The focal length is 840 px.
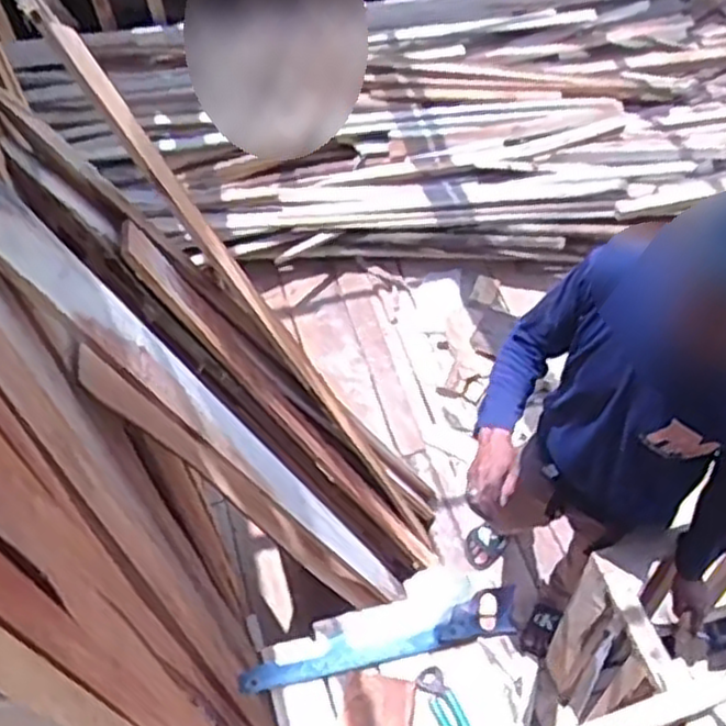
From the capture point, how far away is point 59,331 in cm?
103.5

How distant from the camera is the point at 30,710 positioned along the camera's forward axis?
61.5 cm

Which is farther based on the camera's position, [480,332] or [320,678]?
[480,332]

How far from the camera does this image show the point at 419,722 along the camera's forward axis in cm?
135.1

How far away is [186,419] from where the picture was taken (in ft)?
3.894

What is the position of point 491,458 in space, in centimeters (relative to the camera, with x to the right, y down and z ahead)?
(20.5, 15.3, 131.5)

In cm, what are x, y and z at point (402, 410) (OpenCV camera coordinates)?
(12.9, 15.6, 270.1)

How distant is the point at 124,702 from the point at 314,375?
0.935 m

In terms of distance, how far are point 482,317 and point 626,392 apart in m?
1.656

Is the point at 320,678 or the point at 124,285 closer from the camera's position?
the point at 124,285

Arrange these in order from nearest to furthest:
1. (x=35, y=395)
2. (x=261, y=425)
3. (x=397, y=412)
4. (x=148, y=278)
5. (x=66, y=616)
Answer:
1. (x=66, y=616)
2. (x=35, y=395)
3. (x=148, y=278)
4. (x=261, y=425)
5. (x=397, y=412)

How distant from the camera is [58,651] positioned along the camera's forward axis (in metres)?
0.724

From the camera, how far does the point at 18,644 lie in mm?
641

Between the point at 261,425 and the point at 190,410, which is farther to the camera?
the point at 261,425

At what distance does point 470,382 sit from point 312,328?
1.917ft

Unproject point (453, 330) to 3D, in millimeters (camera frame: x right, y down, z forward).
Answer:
(308, -108, 2856)

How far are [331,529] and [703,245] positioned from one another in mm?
913

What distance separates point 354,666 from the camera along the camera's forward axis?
4.637 feet

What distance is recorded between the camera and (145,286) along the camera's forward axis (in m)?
1.270

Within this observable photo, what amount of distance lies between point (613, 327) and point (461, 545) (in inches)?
49.67

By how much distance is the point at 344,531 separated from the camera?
177.8cm

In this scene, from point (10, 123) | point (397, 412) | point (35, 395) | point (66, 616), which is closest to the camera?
point (66, 616)

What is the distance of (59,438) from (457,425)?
1845 millimetres
